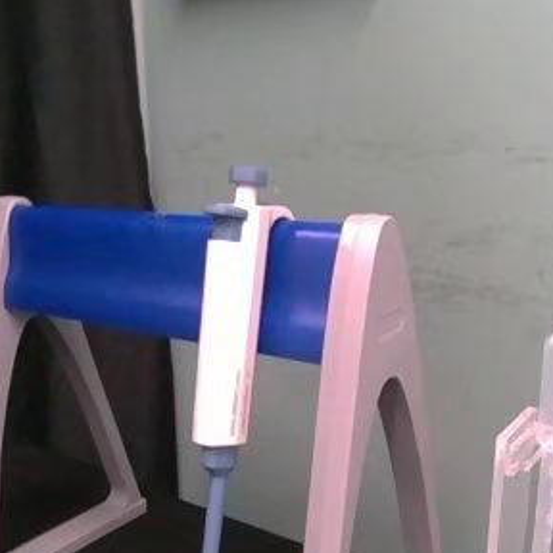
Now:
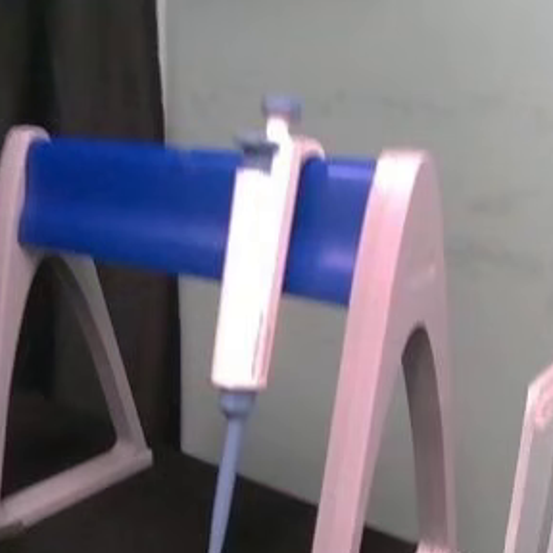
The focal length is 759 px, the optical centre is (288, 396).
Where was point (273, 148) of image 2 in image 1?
[242, 216]
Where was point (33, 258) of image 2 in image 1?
[20, 321]
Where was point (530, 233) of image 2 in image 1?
[509, 267]
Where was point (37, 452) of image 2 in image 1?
[35, 501]
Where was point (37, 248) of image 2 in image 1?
[23, 312]
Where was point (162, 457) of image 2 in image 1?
[157, 506]
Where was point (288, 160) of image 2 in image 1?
[257, 227]
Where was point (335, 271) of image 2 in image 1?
[307, 331]
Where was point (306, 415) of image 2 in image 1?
[300, 451]
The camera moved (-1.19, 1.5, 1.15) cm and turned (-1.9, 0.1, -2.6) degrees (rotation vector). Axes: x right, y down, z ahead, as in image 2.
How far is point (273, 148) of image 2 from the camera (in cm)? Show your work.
Same point in image 1: (242, 216)
Lens distortion: small
Corrected for the turn = (242, 216) rotated by (1.9, -0.1, 2.6) degrees = (249, 187)
Disparity in y = 187 - 148 = 39 px
Pixels from centre = 187 - 396 = -209 px
Depth = (focal length * move down - pixels from centre * move ahead) / disparity = (759 * 1.5 - (-209) * 1.15) / 39 = (1138.5 - (-240.35)) / 39 = 1378.85 / 39 = 35.4 cm
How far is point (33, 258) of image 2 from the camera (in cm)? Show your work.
Same point in image 1: (20, 321)
Lens distortion: small
Corrected for the turn = (20, 321) rotated by (1.9, -0.1, 2.6) degrees = (22, 283)
Disparity in y = 283 - 258 = 25 px
Pixels from centre = 283 - 396 = -113 px
Depth = (focal length * move down - pixels from centre * move ahead) / disparity = (759 * 1.5 - (-113) * 1.15) / 25 = (1138.5 - (-129.95)) / 25 = 1268.45 / 25 = 50.7 cm
